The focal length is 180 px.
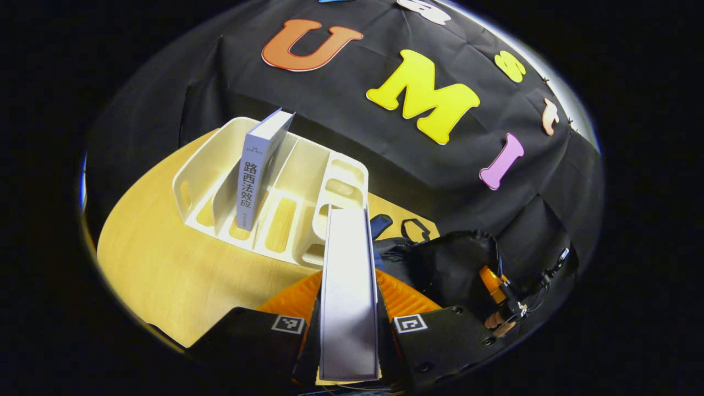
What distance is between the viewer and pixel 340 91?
448mm

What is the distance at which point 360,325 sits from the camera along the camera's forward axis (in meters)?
0.08

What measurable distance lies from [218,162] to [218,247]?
205mm

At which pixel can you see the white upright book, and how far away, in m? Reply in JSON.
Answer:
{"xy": [257, 168], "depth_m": 0.212}

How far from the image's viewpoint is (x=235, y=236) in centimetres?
29.9

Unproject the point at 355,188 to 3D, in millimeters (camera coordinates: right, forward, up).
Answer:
(10, 357, 28)

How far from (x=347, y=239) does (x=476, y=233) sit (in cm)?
34.3

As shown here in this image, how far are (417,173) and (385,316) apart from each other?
64.7 cm

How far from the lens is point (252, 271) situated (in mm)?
272

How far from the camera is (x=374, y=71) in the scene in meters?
0.40

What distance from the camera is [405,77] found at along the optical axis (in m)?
0.41

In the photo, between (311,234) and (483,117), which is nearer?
(311,234)

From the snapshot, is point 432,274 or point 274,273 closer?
point 274,273

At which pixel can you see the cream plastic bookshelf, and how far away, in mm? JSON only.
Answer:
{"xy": [220, 165], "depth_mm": 309}

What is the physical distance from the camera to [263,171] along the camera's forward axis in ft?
0.82

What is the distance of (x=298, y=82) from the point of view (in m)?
0.41

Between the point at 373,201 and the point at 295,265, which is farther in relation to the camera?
the point at 373,201

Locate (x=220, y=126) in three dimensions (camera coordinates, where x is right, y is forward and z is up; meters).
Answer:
(-0.523, 0.489, 0.335)

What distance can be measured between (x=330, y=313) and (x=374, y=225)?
0.47 metres
